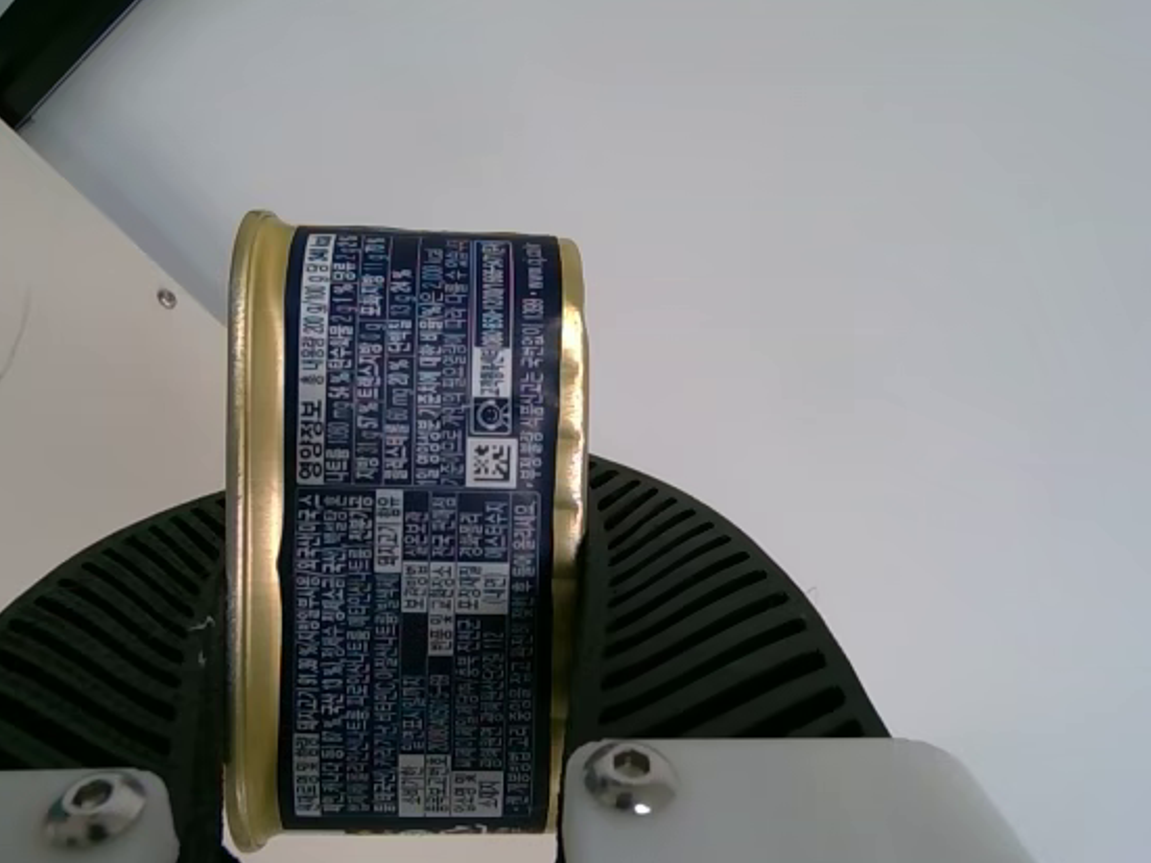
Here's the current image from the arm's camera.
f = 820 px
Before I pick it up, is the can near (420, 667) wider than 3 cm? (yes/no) yes
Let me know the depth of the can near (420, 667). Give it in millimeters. The can near (420, 667) sits about 107 mm away.
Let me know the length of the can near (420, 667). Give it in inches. around 3.1 in
